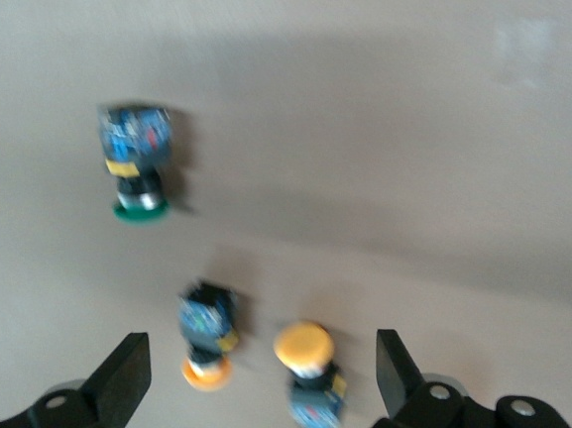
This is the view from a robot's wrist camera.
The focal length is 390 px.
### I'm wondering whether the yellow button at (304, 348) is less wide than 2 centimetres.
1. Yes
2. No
2

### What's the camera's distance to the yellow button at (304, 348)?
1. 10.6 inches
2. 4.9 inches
1

